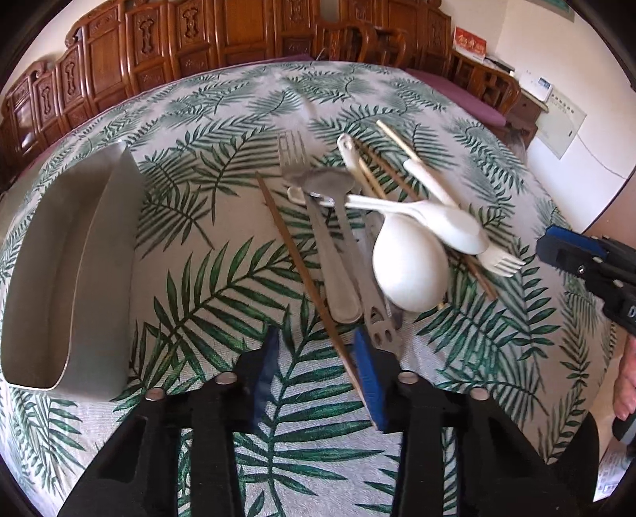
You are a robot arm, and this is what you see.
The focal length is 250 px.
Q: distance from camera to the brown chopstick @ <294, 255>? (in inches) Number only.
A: 6.2
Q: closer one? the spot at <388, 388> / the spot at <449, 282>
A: spot at <388, 388>
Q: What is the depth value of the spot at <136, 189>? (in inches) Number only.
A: 6.4
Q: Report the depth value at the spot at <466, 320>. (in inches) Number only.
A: 5.7
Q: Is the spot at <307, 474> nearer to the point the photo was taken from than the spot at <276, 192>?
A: yes
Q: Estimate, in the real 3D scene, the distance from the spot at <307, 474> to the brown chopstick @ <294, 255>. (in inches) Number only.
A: 5.2
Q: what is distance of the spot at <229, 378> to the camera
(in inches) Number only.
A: 2.9
